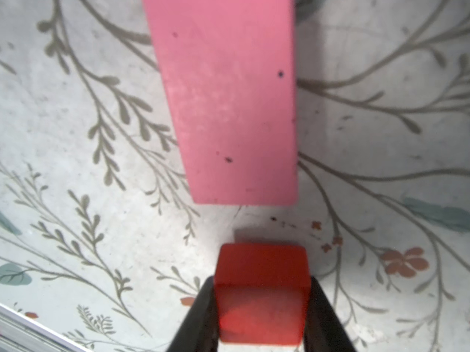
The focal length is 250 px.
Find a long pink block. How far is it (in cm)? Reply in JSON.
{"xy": [224, 66], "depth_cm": 5.0}
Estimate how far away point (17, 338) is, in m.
0.159
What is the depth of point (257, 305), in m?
0.079
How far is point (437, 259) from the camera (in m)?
0.084
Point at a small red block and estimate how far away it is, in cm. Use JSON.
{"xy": [261, 297], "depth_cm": 7.7}
